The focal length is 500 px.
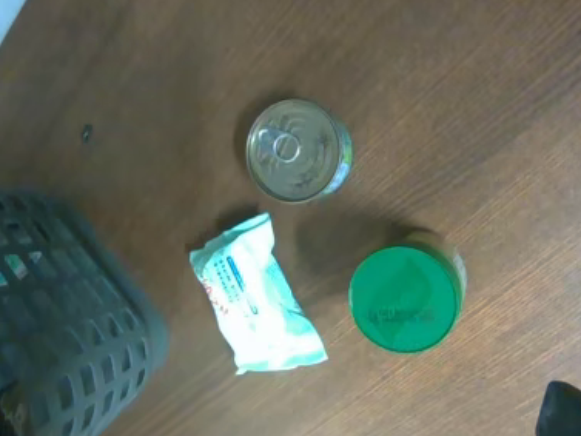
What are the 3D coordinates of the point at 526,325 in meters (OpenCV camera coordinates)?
(0.166, 0.076, 0.350)

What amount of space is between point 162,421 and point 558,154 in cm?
41.2

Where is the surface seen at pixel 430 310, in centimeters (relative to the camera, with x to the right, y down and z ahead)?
(8.2, 5.4, 29.3)

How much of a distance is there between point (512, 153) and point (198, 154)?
0.825ft

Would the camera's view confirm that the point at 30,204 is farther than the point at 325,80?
Yes

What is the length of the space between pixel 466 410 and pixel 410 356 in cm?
5.5

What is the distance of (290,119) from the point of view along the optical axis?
36.7 cm

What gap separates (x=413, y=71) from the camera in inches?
14.30

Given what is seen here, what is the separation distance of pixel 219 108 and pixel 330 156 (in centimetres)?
12.0

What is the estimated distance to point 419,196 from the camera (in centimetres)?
37.0

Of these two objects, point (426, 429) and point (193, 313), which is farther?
point (193, 313)

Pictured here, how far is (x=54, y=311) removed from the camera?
37.4 centimetres

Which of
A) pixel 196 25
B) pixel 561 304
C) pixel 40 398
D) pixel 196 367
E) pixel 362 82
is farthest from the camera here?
pixel 196 367

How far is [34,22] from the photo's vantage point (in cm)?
49.4

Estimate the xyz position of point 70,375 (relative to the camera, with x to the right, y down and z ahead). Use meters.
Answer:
(-0.153, 0.109, 0.344)

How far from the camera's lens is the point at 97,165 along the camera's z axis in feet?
1.576

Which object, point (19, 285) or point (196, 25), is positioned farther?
point (196, 25)

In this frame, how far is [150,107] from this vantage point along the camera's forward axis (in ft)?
1.483

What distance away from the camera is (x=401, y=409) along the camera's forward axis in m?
0.389

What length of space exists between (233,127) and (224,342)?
0.189m

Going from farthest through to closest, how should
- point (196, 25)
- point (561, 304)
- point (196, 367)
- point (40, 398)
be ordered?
point (196, 367) > point (196, 25) > point (561, 304) > point (40, 398)

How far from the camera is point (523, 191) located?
34.3 cm

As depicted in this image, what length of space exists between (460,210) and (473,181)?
23mm
